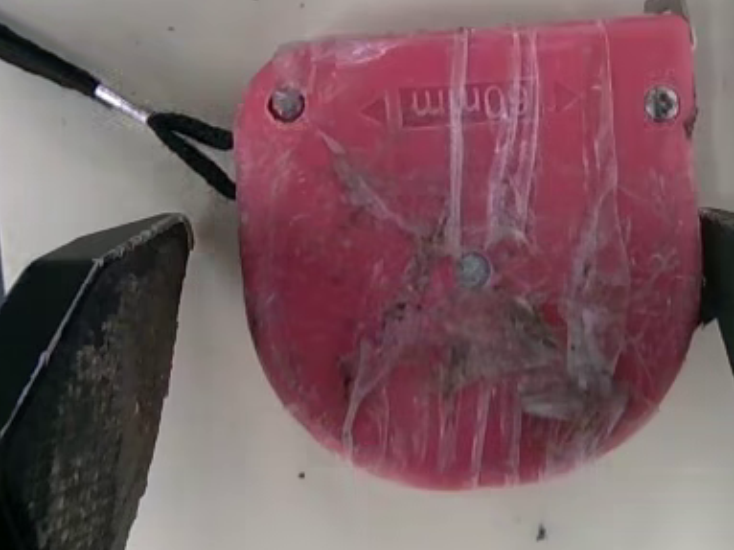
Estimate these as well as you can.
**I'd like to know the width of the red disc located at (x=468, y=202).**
5.4 cm

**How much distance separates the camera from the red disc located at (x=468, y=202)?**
8.8 cm

